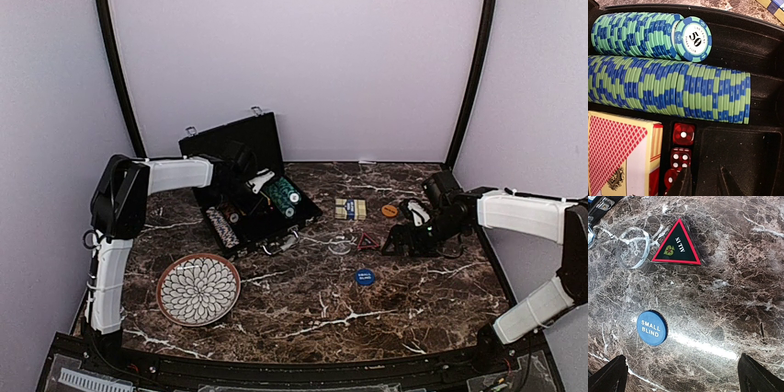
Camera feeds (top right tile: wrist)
<question>Which way must you shift to be aligned with the red-backed card deck located at (619, 156): left or right? Use a full sentence.</question>
<answer>With the gripper as reference, the red-backed card deck located at (619, 156) sits to the left.</answer>
<question>From this vantage point, how far off is the red-backed card deck located at (619, 156)? No need to be exact. Use a full sentence.</question>
<answer>The z-distance from the camera to the red-backed card deck located at (619, 156) is 3 inches.</answer>
